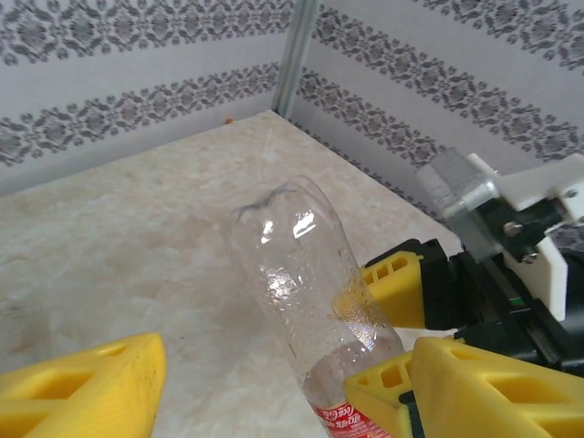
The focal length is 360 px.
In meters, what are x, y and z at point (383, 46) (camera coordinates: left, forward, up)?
(-0.189, 0.690, 0.341)

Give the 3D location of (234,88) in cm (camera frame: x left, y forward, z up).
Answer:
(10.7, 75.1, 27.9)

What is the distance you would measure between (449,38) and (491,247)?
1.983ft

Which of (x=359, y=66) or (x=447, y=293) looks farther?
(x=359, y=66)

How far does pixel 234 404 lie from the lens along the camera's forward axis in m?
0.38

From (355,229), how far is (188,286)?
0.993 ft

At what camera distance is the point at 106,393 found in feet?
0.21

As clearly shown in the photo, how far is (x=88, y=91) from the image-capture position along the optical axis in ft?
1.69

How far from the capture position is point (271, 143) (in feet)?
2.47

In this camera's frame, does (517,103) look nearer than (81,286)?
No

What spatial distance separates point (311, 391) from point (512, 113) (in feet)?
2.03

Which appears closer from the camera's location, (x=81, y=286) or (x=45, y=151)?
(x=81, y=286)

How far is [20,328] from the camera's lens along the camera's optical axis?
0.38 metres

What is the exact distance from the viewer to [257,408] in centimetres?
38.1

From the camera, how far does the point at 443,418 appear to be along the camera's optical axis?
3.02 inches

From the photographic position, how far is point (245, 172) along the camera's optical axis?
0.66 m

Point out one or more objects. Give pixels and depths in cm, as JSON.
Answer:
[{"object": "red label", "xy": [348, 421], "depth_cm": 19.1}]

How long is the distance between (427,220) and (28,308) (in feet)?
2.12
